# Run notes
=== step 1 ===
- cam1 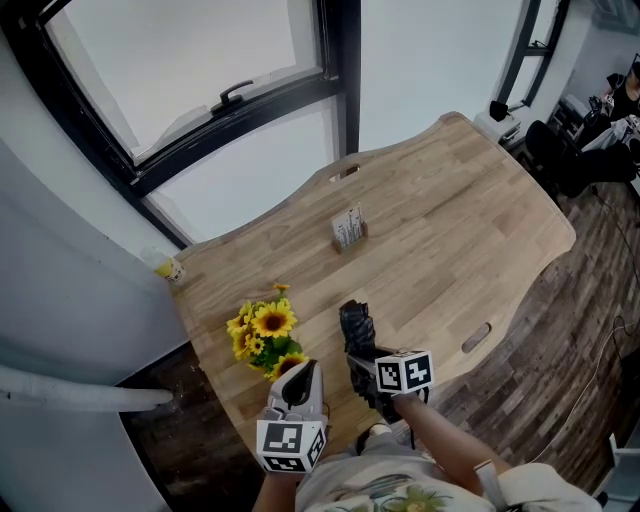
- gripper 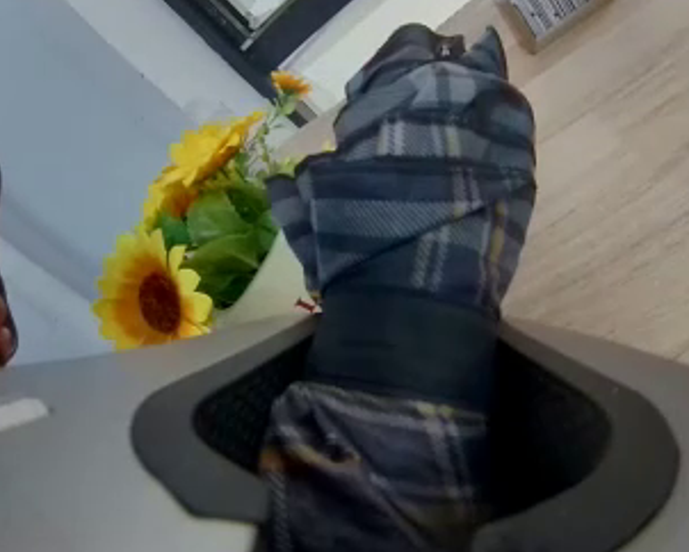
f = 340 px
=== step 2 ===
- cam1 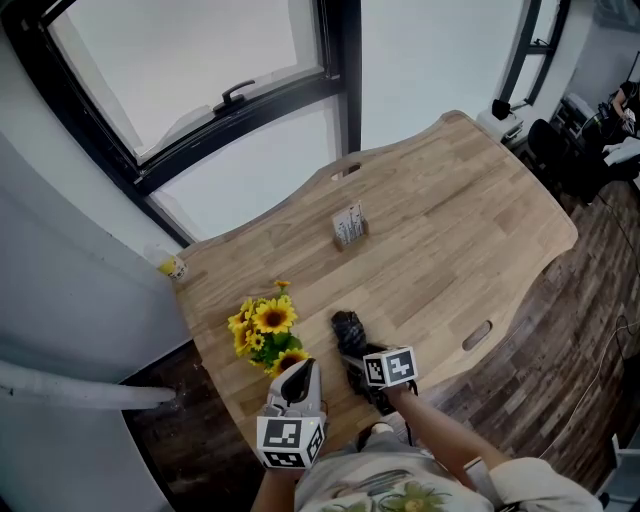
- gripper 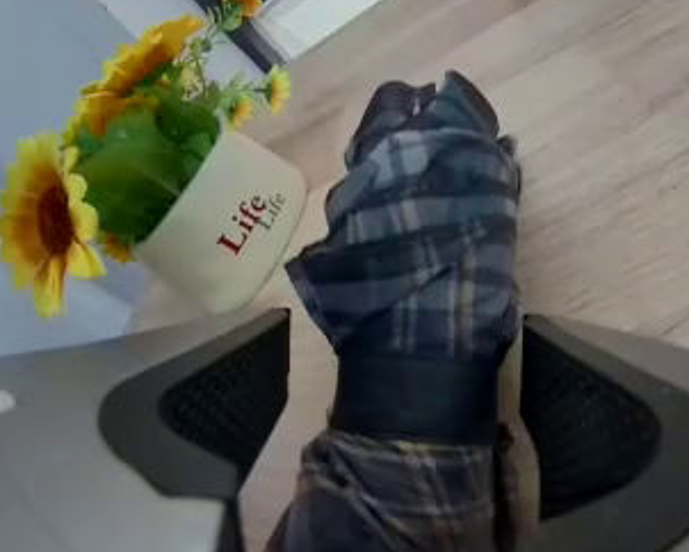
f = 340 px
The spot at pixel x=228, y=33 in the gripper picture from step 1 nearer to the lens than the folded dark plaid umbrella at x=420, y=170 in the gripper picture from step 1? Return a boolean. false
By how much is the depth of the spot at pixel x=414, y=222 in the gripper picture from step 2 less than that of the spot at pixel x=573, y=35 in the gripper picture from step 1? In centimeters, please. 11.9 cm
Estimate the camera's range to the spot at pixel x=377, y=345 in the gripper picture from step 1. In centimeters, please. 9.4 cm
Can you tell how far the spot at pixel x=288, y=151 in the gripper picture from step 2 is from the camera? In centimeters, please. 32.5 cm
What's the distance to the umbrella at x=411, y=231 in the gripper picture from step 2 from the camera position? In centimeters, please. 9.1 cm
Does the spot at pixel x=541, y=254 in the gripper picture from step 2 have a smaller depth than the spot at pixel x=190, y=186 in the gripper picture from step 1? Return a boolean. true
